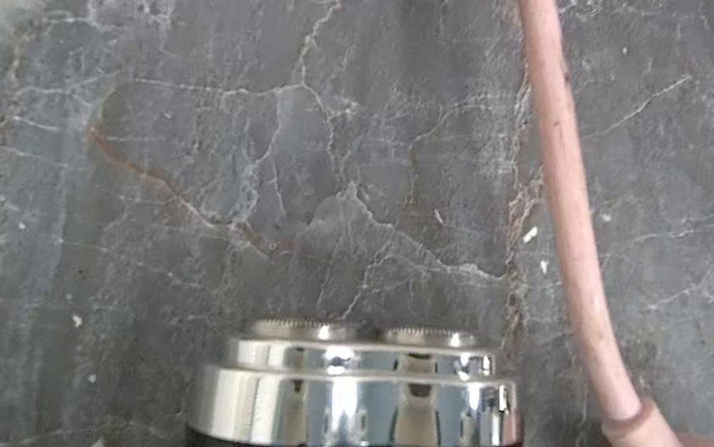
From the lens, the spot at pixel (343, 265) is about 0.118 m away.
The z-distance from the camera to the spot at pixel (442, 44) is 0.129 m.
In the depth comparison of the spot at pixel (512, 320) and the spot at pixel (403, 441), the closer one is the spot at pixel (403, 441).
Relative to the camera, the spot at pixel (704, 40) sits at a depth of 0.142 m.
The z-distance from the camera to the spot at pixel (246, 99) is 0.119 m.
